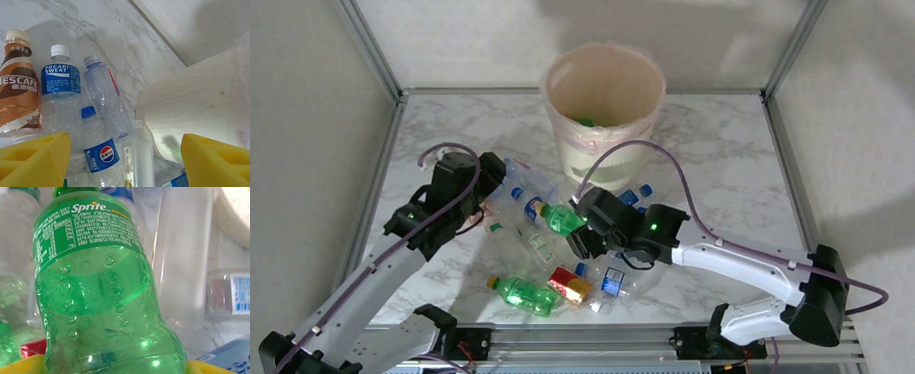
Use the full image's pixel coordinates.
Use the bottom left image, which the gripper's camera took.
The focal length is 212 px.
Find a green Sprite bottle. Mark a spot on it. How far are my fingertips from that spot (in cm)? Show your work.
Where the fingertips would meet: at (116, 370), depth ≈ 9.3 cm
Green Sprite bottle: at (105, 319), depth ≈ 8.0 cm
Forward = object depth - fingertip depth = 8.0 - 9.3 = -1.3 cm
Right of the fingertips ≈ -0.5 cm
Down from the fingertips ≈ -2.4 cm
Straight-line distance = sqrt(forward^2 + right^2 + down^2) = sqrt((-1.3)^2 + (-0.5)^2 + (-2.4)^2) = 2.8 cm
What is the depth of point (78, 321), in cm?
8.1
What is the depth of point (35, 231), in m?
0.11
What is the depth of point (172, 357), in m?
0.08
